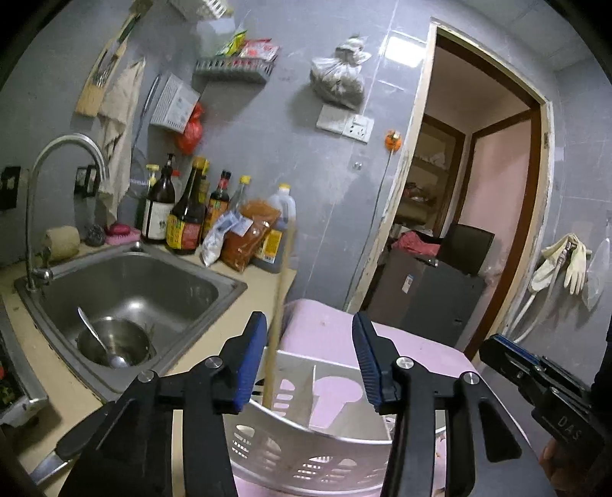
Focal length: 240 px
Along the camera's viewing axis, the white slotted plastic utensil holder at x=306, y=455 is 11.1 centimetres out.
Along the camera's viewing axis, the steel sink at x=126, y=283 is 47.2 centimetres out.
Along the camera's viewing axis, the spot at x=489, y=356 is 11.5 centimetres out.
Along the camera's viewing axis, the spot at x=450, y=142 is 172.9 centimetres out.
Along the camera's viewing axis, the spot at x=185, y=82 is 53.8 centimetres out.
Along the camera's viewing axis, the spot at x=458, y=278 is 110.9 centimetres out.
